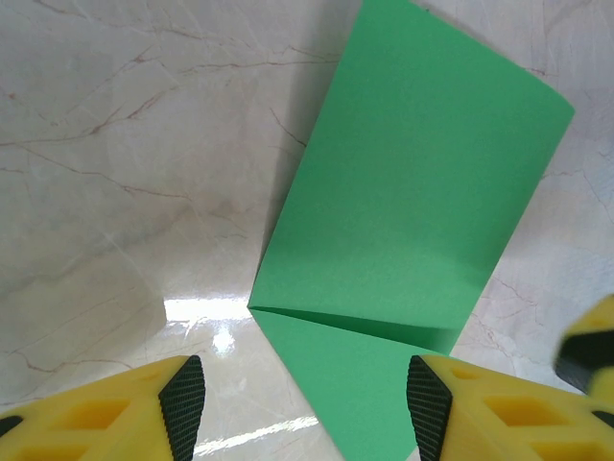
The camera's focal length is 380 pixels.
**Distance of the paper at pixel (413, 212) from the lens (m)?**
I'd estimate 0.154 m.

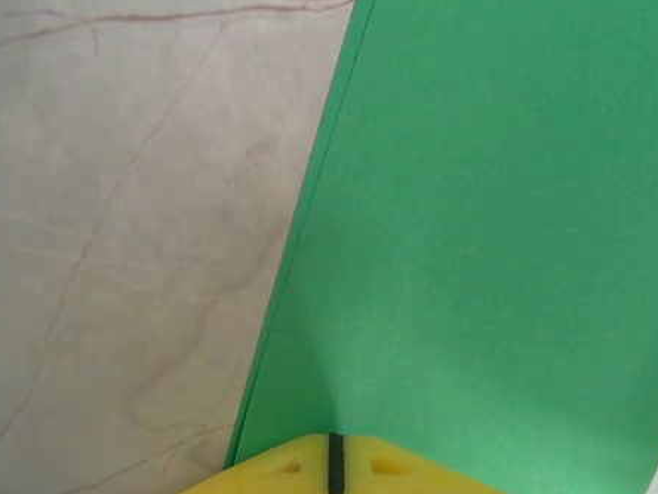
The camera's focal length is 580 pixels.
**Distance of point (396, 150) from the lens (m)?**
I'd estimate 0.081 m.

